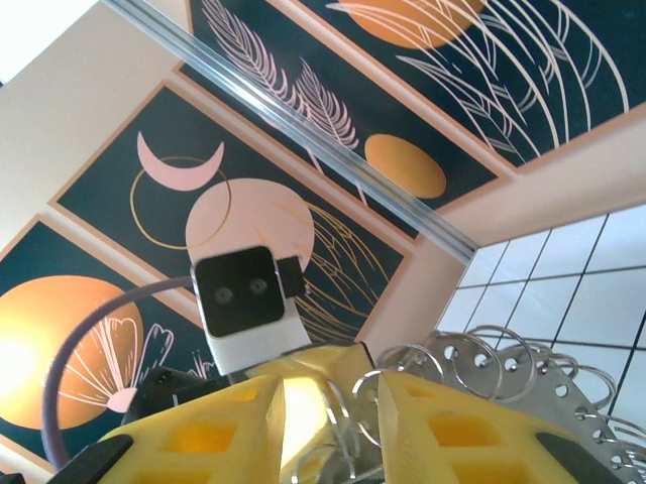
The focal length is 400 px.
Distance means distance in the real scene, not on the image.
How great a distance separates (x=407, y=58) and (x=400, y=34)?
3.6 centimetres

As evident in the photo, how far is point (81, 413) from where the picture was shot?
67.1 cm

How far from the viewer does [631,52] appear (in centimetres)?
38.6

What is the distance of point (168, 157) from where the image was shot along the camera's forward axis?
0.779 meters

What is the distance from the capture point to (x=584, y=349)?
43.6 centimetres

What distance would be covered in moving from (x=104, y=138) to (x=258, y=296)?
71.1 cm

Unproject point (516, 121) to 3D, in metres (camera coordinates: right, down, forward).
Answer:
(0.260, -0.167, 0.531)

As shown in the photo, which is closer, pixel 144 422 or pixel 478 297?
pixel 144 422

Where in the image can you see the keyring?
(495, 366)

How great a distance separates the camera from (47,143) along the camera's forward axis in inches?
28.74

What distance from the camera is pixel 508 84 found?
49.0 centimetres

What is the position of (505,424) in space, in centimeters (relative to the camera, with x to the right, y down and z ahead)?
(3.0, 2.9, 6.5)

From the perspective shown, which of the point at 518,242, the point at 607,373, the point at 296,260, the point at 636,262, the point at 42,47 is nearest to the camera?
the point at 296,260

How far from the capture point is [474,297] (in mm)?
716

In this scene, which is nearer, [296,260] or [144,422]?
[144,422]

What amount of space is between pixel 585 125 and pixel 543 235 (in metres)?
0.214

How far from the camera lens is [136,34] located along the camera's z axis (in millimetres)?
802

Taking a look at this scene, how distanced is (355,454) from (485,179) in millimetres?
630
